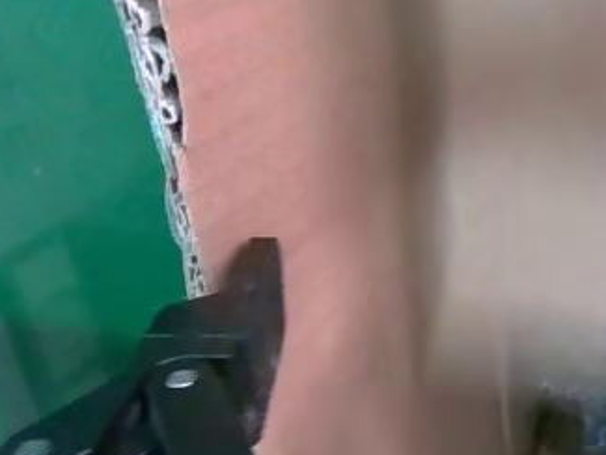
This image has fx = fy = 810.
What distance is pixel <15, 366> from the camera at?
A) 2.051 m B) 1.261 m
A
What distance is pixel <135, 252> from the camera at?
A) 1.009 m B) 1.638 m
B
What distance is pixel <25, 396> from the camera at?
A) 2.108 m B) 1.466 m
A
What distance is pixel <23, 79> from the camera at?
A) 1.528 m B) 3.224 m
A
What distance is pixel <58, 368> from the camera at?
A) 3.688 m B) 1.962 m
B
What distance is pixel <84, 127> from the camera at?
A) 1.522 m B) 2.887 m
A
